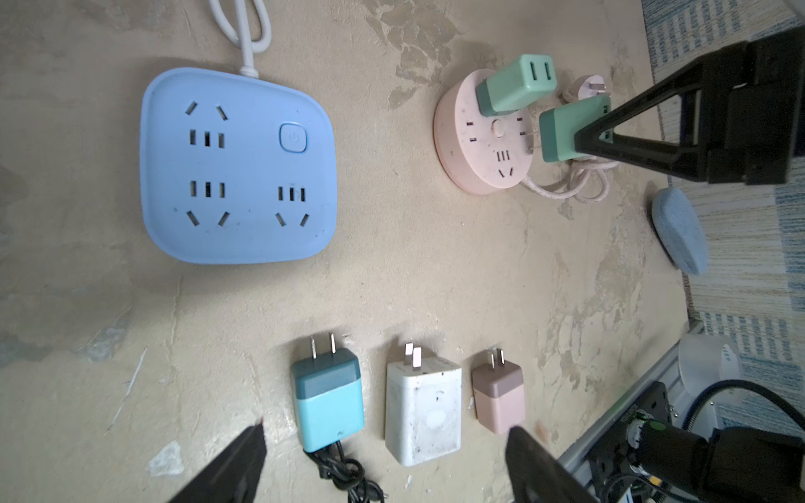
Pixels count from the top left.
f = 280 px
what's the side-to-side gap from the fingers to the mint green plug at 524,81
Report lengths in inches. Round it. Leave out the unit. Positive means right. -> 4
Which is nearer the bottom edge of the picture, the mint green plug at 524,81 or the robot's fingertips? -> the robot's fingertips
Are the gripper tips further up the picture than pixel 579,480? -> yes
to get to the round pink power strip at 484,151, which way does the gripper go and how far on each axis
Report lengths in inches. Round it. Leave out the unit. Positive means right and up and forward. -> [3, 2, 8]
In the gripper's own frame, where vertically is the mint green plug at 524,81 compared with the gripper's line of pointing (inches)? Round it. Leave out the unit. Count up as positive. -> 4
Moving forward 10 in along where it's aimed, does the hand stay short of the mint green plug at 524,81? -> no
